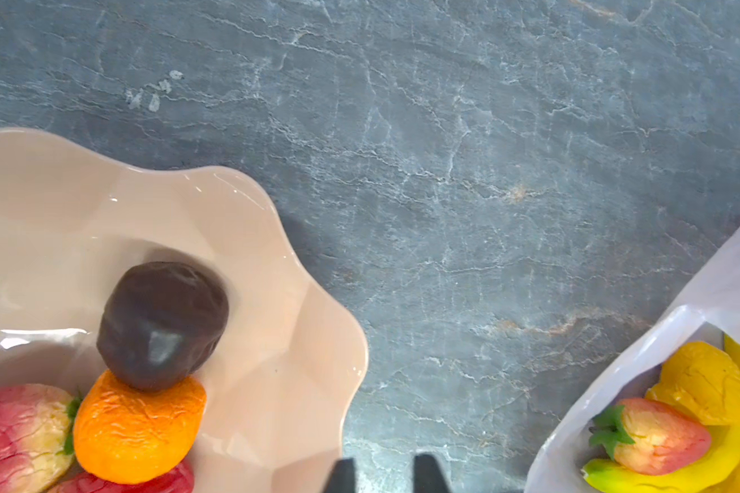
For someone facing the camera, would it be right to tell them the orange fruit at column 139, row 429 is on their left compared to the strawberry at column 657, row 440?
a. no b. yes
a. no
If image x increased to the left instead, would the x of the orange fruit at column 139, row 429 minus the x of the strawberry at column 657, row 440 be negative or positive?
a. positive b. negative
a. positive
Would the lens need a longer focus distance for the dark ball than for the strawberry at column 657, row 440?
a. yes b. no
b. no
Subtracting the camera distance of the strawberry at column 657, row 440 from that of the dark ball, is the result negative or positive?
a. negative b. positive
a. negative
